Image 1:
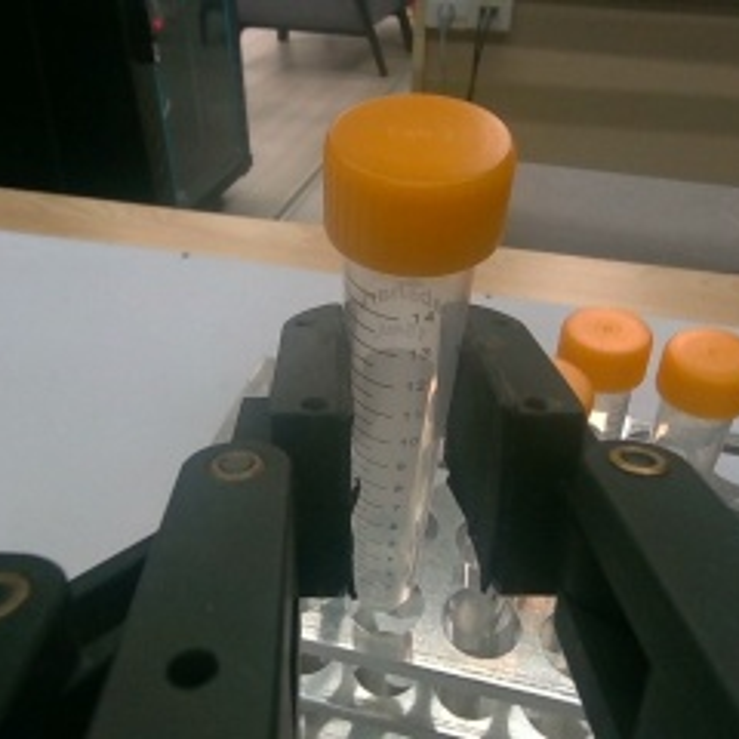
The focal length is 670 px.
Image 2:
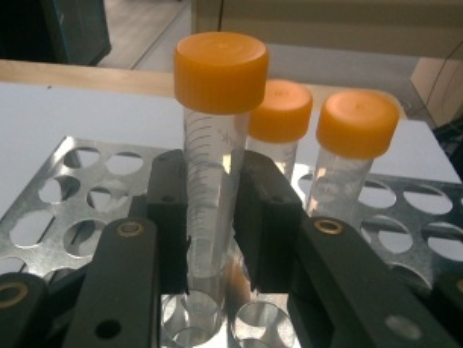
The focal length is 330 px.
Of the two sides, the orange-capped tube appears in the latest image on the right.
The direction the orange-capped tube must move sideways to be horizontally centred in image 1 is left.
